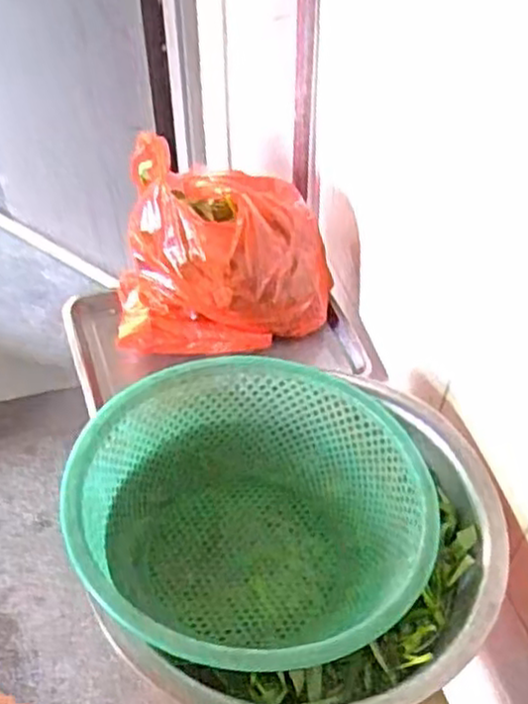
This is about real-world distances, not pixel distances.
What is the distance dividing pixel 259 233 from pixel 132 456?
0.352 m

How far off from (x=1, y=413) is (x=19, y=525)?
27.8cm

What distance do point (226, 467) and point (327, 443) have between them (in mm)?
118

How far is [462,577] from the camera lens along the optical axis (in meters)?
0.740

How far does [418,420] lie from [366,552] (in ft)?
0.516

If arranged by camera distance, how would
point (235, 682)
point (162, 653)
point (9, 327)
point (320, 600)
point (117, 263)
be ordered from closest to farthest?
point (162, 653) < point (235, 682) < point (320, 600) < point (9, 327) < point (117, 263)

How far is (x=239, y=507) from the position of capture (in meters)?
0.839

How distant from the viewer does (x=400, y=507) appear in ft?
2.512

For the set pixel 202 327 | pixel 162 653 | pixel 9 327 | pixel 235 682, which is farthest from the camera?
pixel 9 327

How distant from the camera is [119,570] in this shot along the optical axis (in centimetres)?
74.7

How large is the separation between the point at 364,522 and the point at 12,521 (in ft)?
3.025

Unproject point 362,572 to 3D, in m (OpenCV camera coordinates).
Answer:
(0.104, 0.233, 0.765)

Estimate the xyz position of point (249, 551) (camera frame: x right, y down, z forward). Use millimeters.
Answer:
(-16, 224, 820)

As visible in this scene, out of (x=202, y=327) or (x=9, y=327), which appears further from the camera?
(x=9, y=327)

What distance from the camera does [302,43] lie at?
3.617 feet

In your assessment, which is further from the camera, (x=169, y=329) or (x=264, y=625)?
(x=169, y=329)

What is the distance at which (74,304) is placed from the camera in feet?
3.711

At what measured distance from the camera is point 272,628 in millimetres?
716

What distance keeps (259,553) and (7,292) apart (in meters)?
1.254

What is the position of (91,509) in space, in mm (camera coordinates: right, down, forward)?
(-170, 156, 722)

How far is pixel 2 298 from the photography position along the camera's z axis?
1.854m

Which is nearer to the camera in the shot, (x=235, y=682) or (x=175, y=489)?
(x=235, y=682)

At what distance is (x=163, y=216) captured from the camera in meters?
0.993
